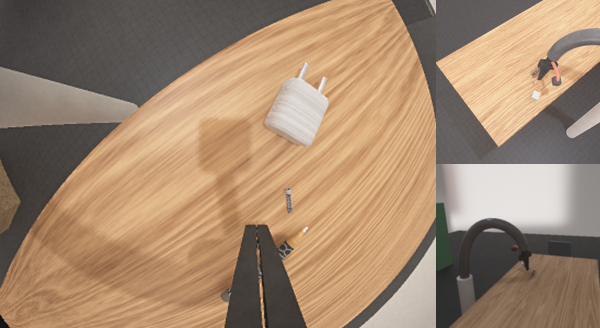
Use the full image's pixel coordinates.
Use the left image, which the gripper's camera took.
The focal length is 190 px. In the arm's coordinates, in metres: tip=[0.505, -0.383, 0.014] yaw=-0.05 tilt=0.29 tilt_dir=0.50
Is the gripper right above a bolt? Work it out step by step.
Bolt: at (288, 200)
Going straight down, the gripper lands at: (253, 222)
Error right in the image ≈ 0.027 m
Error up in the image ≈ 0.018 m
Image right, in the arm's axes = (cos(yaw), sin(yaw)) = (cos(-0.05), sin(-0.05)) = (0.999, -0.050)
Image up, in the arm's axes = (-sin(yaw), cos(yaw)) = (0.050, 0.999)
Move = error right · image right + error up · image up = 0.027 · (0.999, -0.050) + 0.018 · (0.050, 0.999) = (0.028, 0.017) m
Goal = tip + move = (0.505, -0.383) + (0.028, 0.017) = (0.533, -0.366) m
Length of the move = √(0.028² + 0.017²) = 0.033 m
Lined up (within 0.02 m)? 0.033 ≥ 0.02, so no
